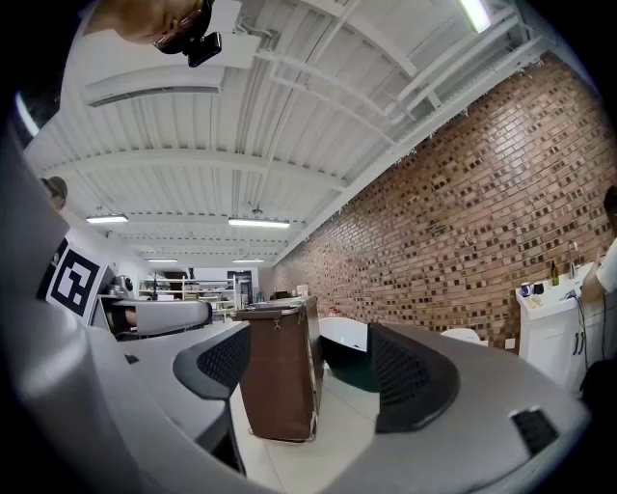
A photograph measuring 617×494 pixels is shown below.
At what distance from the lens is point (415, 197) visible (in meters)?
1.342

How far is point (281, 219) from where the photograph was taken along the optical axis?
344.4cm

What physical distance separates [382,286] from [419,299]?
0.501 m

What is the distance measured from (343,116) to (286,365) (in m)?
2.285

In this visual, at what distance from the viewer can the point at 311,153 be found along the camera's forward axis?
5.920 ft

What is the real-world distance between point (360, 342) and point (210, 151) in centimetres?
317.5

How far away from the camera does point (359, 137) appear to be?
1.591m

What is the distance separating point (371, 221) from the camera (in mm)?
1891

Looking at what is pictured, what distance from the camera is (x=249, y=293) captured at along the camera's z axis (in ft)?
16.465

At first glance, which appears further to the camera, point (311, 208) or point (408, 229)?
point (311, 208)

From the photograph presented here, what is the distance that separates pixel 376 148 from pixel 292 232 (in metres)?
3.018

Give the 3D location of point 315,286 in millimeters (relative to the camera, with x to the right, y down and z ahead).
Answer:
(91, 825, 3153)

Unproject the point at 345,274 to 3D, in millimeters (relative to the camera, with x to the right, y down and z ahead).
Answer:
(554, 421, 2323)

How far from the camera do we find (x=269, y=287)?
17.548 feet

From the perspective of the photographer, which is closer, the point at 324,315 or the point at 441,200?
the point at 441,200

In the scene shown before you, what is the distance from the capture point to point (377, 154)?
1.835 m

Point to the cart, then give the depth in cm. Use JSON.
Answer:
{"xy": [280, 377], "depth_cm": 63.8}

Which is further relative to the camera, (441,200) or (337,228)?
(337,228)
